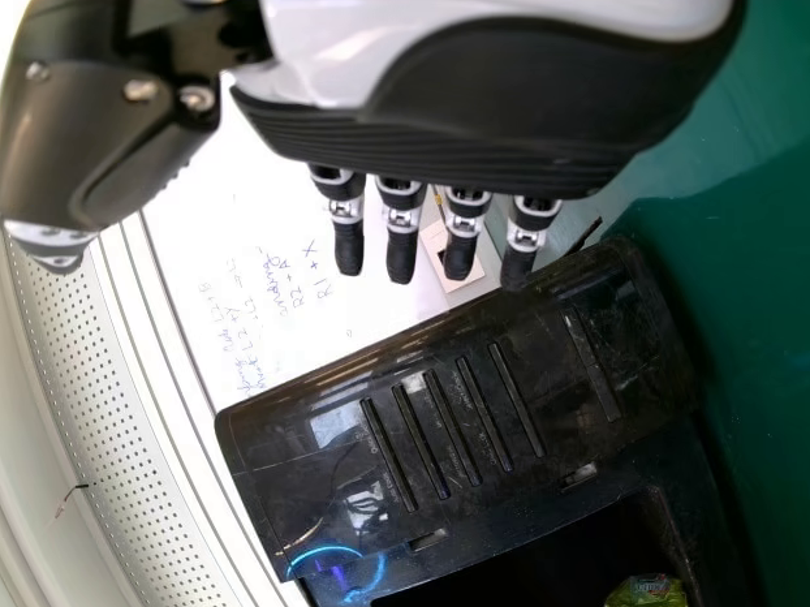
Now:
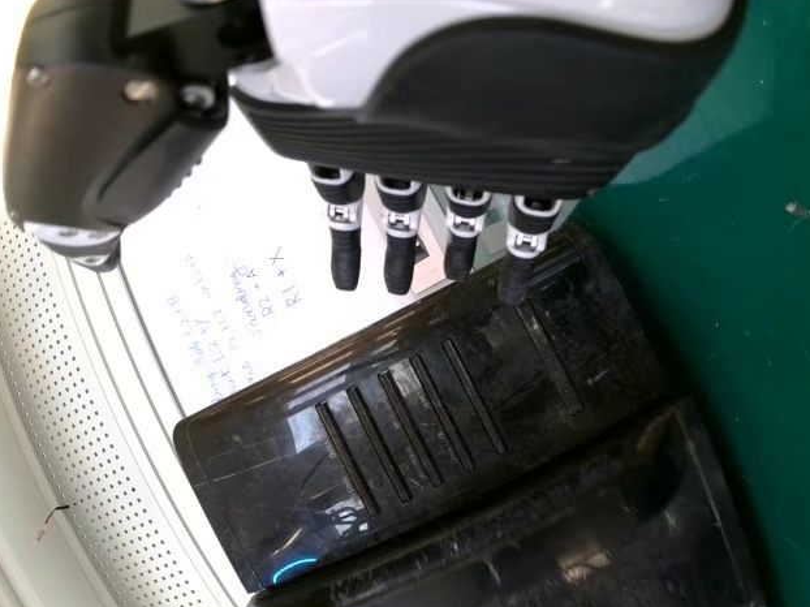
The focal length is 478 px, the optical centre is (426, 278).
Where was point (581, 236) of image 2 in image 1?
[627, 247]
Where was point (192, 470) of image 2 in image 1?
[232, 459]
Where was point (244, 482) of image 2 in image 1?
[283, 473]
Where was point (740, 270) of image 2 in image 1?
[783, 290]
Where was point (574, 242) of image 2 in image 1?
[621, 253]
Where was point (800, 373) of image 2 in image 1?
out of view
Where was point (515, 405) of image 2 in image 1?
[556, 410]
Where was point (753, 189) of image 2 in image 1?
[802, 214]
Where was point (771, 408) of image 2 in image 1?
[803, 425]
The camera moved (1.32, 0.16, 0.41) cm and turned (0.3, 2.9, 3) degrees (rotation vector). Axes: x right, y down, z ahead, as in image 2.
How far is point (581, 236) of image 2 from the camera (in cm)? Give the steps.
Same point in image 1: (627, 247)
Lens distortion: too large to triangulate
Estimated depth ≈ 25.1 cm
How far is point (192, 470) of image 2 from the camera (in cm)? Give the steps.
Same point in image 1: (232, 459)
Lens distortion: too large to triangulate
Estimated depth ≈ 21.9 cm
